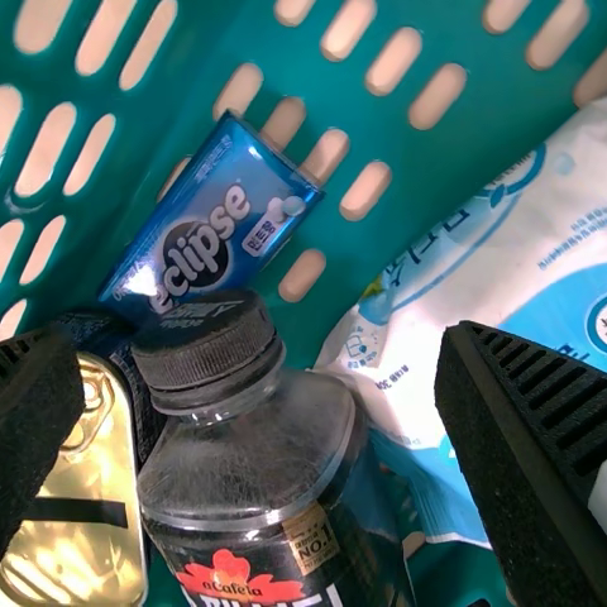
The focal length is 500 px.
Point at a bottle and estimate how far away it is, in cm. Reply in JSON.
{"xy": [266, 511], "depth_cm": 12.2}
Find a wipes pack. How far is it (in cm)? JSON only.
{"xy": [573, 253], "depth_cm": 13.3}
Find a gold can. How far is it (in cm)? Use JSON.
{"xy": [79, 555], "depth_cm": 16.2}
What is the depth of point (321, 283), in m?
0.179
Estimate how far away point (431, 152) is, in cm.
16.2
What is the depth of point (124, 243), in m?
0.176
